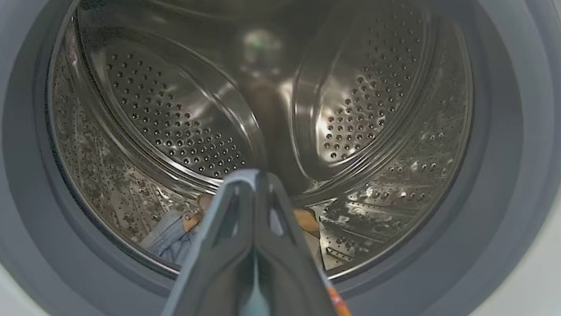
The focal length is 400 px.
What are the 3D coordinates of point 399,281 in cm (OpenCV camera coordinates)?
(9.3, 9.7, 32.7)

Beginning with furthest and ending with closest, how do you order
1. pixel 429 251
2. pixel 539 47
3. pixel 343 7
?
pixel 343 7
pixel 429 251
pixel 539 47

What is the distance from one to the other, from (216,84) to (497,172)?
378mm

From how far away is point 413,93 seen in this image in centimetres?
57.0

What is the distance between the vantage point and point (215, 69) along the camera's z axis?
0.52 m

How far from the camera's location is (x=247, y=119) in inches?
22.23

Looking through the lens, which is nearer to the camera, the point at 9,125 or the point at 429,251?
the point at 9,125

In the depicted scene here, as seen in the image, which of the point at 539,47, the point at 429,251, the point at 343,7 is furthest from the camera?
the point at 343,7

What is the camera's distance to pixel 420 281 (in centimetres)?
31.1

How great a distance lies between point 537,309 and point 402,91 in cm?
35.3

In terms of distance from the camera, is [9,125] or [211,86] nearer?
[9,125]

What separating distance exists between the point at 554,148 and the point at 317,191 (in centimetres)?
42.5

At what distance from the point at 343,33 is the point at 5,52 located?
1.379ft

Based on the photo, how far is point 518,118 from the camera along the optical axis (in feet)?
0.71

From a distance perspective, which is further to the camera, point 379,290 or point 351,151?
point 351,151

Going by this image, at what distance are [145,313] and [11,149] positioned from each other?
0.518 ft

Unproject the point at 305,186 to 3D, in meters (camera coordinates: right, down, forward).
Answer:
(0.038, 0.043, 0.626)

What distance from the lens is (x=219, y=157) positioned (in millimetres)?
585

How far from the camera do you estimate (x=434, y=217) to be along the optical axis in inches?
12.59

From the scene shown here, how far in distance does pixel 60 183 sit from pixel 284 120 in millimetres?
359

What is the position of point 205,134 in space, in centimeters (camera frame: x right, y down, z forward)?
(-11.0, -3.4, 56.8)

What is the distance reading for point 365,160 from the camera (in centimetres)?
61.7

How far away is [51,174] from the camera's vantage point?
0.24 metres
